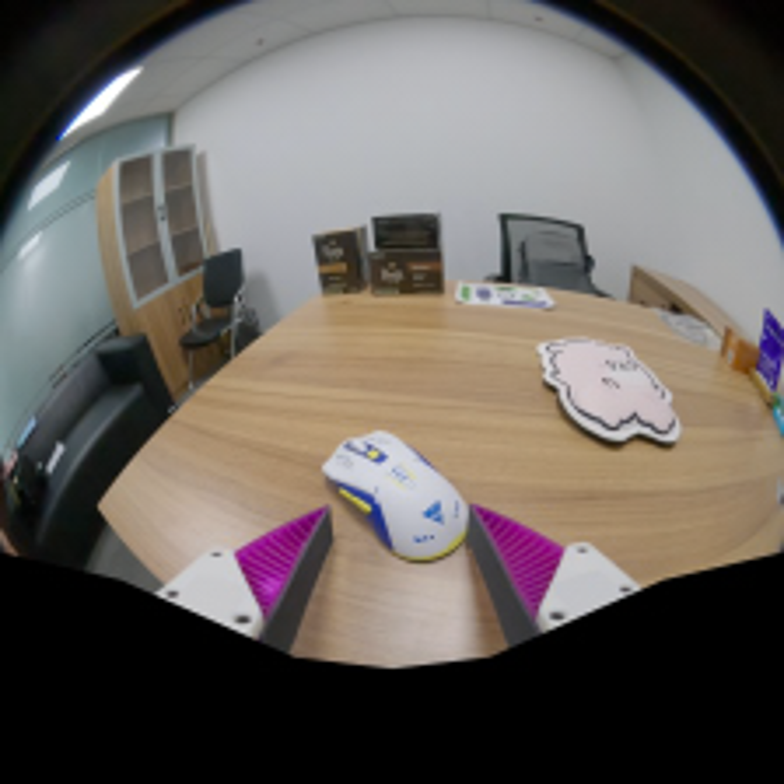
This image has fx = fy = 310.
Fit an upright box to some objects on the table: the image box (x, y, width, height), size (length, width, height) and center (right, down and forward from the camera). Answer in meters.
1. white computer mouse: [322, 430, 147, 130]; [0.108, 0.055, 0.039]; [0.002, 0.072, 0.206] m

